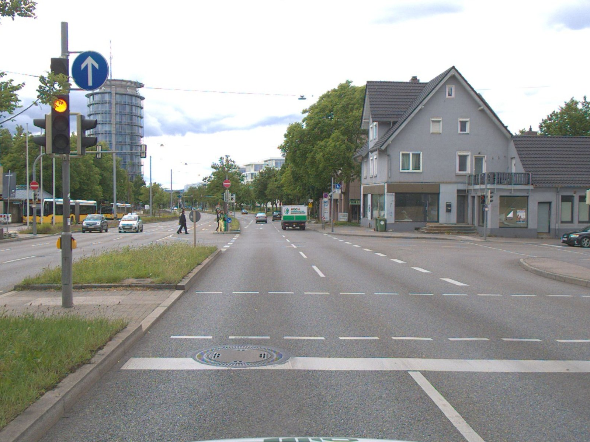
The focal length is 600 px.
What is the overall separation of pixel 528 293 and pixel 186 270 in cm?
722

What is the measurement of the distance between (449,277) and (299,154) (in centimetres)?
4882

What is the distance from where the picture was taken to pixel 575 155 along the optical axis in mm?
44338

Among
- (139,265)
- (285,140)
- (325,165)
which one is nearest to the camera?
(139,265)

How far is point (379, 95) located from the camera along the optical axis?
49837 mm

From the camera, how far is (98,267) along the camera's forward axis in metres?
12.6

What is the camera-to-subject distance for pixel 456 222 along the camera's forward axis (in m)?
46.2

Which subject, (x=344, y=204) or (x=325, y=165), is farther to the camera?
(x=344, y=204)

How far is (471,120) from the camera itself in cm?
4597

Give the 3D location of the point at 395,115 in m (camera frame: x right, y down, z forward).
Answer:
(8.16, -8.22, 48.64)

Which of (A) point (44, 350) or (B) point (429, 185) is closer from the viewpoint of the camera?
(A) point (44, 350)

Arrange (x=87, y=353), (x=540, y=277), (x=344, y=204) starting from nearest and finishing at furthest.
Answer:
(x=87, y=353) < (x=540, y=277) < (x=344, y=204)

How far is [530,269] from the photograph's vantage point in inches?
702

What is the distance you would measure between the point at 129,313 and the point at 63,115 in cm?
302

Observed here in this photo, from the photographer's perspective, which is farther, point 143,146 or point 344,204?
point 344,204

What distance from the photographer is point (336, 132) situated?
60552mm

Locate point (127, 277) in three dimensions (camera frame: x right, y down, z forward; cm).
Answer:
(-344, 111, 1218)

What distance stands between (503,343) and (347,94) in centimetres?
5802

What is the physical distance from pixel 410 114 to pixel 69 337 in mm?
41707

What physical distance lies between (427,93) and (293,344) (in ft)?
136

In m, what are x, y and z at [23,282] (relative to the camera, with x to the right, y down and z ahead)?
(-5.93, 1.28, 12.85)

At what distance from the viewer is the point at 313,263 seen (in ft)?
60.1

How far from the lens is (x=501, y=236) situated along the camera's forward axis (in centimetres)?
4187
